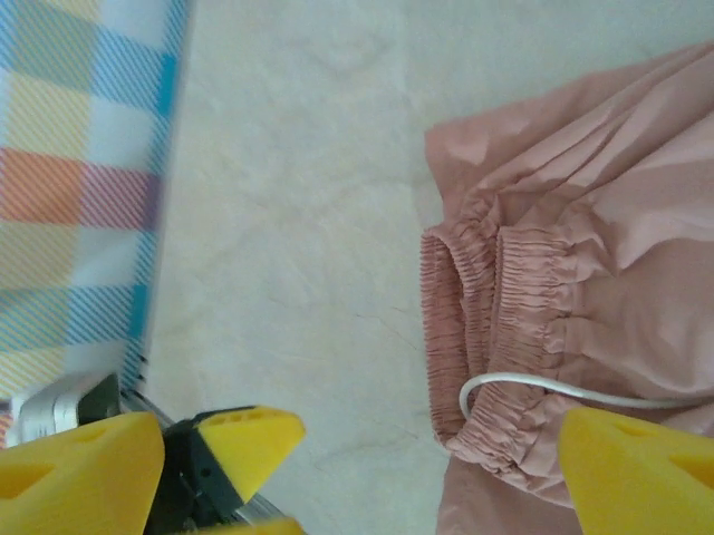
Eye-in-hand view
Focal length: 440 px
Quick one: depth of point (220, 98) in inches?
around 20.4 inches
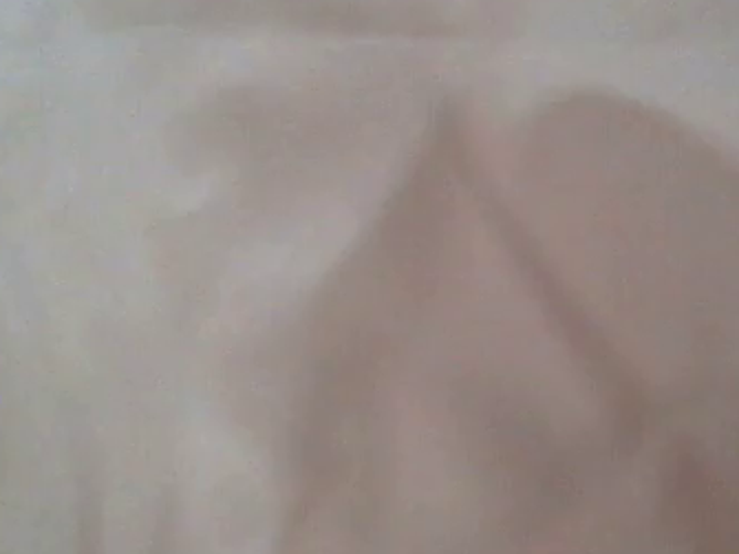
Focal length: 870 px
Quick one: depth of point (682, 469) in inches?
around 6.5 inches
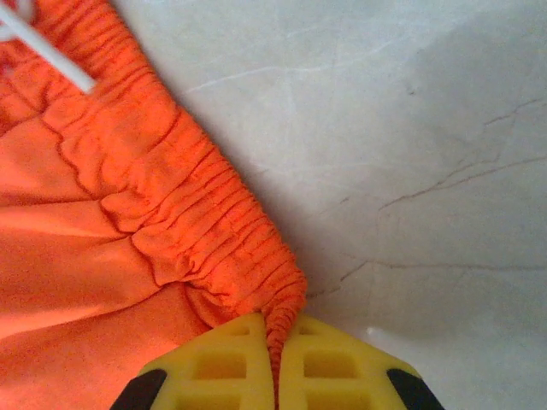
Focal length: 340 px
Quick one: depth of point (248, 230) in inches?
around 3.7 inches
